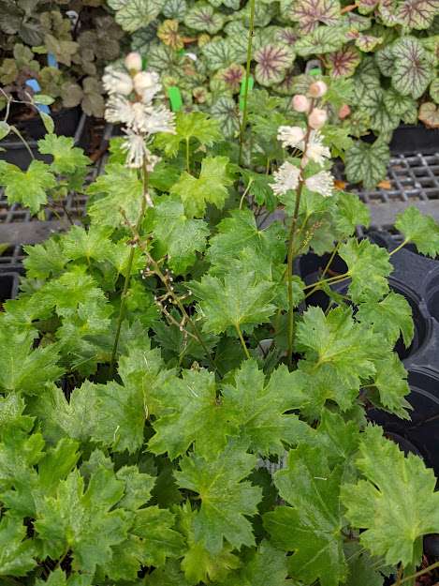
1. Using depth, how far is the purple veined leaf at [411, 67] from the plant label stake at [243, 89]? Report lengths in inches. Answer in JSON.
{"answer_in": 13.2}
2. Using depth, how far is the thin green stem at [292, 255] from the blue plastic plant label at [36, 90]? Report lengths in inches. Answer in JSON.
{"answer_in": 24.6}
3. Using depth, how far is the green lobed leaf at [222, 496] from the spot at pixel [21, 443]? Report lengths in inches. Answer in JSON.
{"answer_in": 5.5}
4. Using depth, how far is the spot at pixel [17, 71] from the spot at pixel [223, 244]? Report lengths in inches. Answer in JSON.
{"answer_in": 22.5}
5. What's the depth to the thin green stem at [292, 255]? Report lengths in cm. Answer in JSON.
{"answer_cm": 57.5}
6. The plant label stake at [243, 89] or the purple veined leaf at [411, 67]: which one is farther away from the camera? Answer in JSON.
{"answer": "purple veined leaf"}
